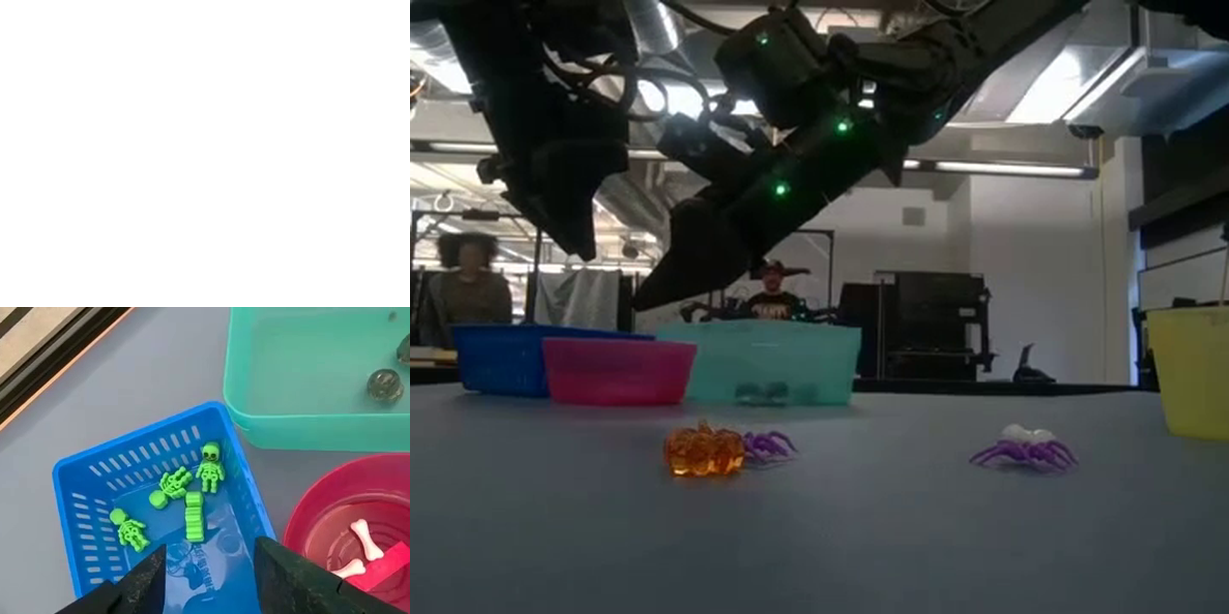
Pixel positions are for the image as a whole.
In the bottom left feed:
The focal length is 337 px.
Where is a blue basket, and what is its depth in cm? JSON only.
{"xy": [108, 502], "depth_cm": 24.8}
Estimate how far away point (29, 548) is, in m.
0.264
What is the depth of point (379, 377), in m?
0.210
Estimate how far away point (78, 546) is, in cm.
20.1
